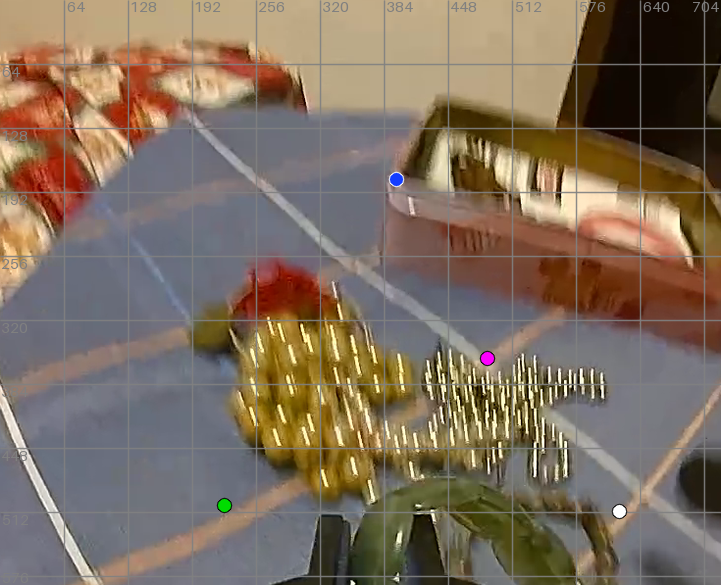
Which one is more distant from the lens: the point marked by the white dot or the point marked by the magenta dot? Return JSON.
{"estimate": "point marked by the magenta dot"}
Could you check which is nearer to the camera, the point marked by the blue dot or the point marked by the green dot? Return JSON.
{"estimate": "point marked by the green dot"}
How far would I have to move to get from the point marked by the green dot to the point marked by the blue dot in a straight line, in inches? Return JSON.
{"estimate_in": 7}
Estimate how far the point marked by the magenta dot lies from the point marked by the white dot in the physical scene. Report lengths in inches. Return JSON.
{"estimate_in": 4}
